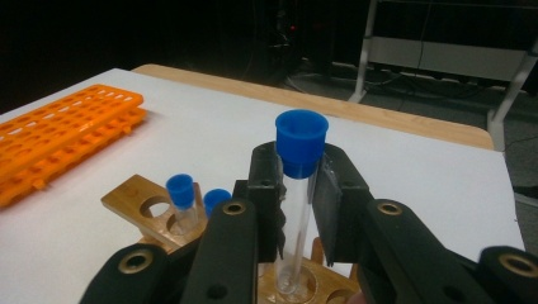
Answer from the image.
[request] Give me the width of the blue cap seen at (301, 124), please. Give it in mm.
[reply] 12
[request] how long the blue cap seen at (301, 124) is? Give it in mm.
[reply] 19
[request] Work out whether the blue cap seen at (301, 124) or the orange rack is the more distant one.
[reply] orange rack
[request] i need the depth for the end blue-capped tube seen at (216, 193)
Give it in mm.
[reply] 162
